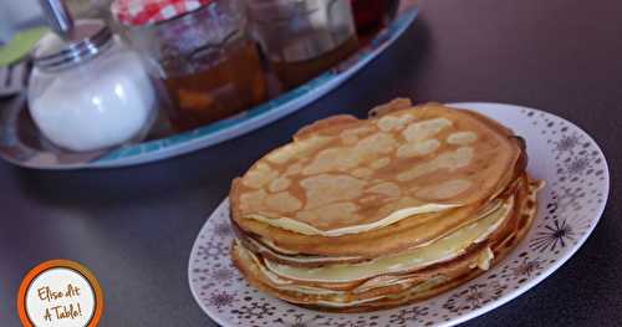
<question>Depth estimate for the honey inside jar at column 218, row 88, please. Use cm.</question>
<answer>73.7 centimetres</answer>
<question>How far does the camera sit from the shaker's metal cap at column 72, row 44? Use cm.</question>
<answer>73.0 centimetres</answer>
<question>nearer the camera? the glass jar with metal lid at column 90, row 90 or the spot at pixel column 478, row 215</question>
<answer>the spot at pixel column 478, row 215</answer>
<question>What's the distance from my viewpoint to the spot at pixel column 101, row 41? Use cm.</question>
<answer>74.2 centimetres</answer>
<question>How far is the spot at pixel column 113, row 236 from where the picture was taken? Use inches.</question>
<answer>26.8 inches</answer>
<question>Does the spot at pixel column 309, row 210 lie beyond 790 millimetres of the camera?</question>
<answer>no</answer>
